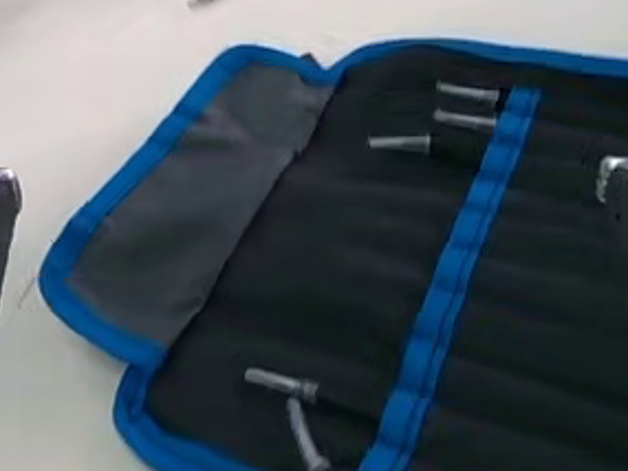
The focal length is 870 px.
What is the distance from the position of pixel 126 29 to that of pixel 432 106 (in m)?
0.174

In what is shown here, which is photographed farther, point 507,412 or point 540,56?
point 540,56

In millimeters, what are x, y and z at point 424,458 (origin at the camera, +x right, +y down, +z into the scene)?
(30, 61, 251)

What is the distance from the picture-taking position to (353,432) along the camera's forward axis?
0.852 feet

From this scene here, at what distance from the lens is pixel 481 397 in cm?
26.0

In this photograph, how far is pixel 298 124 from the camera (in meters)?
0.346

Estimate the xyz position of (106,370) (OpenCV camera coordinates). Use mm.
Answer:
(-69, 45, 286)

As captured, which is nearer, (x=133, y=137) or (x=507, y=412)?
(x=507, y=412)

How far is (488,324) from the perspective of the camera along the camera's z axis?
274mm

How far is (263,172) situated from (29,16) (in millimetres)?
203

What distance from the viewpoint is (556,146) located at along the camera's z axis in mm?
317

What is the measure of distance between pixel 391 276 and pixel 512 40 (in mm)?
134

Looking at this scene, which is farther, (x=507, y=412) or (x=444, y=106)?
(x=444, y=106)

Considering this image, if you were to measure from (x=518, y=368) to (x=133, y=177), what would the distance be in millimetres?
156

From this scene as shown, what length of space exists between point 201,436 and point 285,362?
3.5cm

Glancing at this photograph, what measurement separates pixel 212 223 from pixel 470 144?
10.0cm

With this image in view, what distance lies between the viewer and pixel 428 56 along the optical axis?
1.177 ft

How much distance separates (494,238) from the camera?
29.4 centimetres

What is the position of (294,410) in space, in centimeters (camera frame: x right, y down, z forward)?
(-0.6, 5.2, 26.4)

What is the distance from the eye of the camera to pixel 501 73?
34.6cm

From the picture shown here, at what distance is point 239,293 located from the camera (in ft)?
0.969
